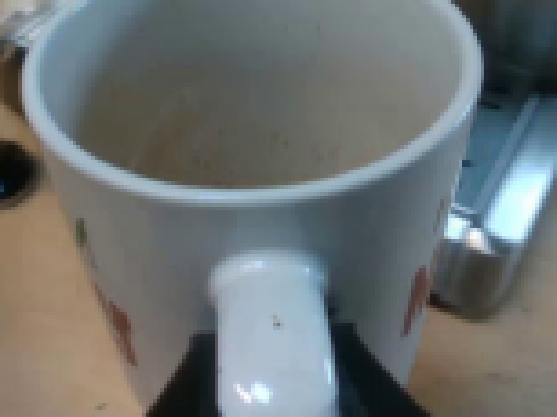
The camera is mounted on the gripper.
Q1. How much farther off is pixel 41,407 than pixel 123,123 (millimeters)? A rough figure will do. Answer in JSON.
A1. {"value_mm": 168}

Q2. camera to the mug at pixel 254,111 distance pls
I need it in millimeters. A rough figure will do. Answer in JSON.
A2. {"value_mm": 175}

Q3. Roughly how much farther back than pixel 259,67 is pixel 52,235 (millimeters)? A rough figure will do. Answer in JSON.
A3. {"value_mm": 224}

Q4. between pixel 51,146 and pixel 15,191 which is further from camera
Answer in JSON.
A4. {"value": "pixel 15,191"}

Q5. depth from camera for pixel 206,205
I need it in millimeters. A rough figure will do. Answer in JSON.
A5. {"value_mm": 99}

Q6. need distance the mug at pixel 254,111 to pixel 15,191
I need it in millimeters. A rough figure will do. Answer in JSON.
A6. {"value_mm": 268}

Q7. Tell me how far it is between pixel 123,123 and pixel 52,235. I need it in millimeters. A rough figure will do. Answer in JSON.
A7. {"value_mm": 258}

